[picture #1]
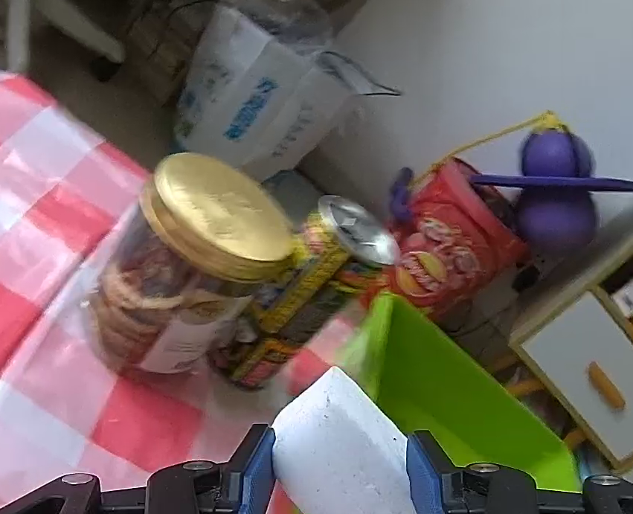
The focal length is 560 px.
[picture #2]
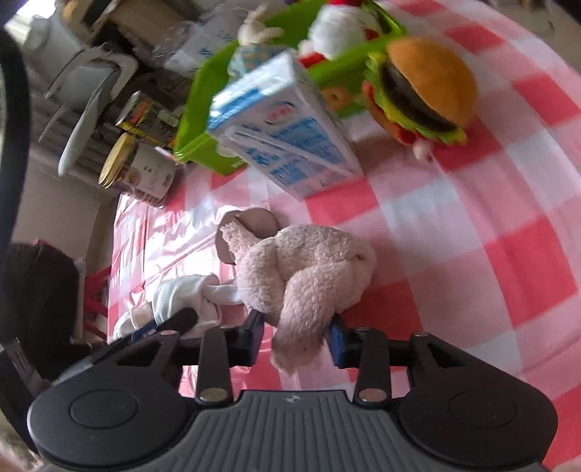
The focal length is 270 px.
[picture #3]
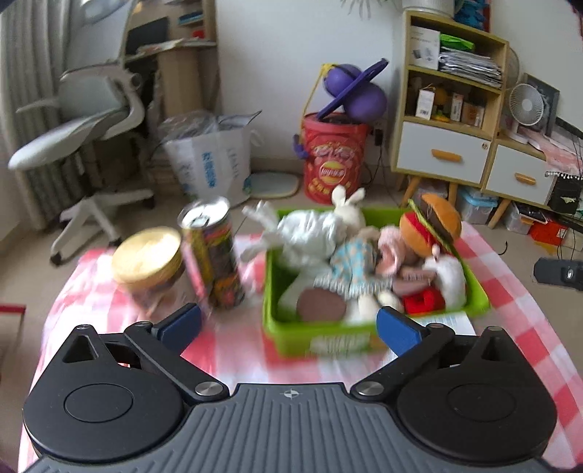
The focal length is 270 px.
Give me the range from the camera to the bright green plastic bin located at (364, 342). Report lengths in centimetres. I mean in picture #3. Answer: 25.9
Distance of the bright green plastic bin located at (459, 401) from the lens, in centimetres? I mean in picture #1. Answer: 46.1
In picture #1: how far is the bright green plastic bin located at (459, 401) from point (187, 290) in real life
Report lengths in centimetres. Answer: 29.1
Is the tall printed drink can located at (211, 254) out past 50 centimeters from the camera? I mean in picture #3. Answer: no
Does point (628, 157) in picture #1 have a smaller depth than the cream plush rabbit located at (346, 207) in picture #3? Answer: no
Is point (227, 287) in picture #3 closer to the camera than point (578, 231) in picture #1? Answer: yes
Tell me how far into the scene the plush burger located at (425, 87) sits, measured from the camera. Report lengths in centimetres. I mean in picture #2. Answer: 11.9
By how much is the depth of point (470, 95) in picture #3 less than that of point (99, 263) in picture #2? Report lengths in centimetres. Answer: 58.4
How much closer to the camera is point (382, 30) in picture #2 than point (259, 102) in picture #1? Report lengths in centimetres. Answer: 86.9
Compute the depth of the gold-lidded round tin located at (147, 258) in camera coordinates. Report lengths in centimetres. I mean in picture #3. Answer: 24.6
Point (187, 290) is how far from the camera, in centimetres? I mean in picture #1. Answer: 26.6
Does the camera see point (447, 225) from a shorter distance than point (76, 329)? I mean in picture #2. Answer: yes
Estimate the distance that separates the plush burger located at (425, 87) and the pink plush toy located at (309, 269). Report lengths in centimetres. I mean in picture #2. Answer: 12.2
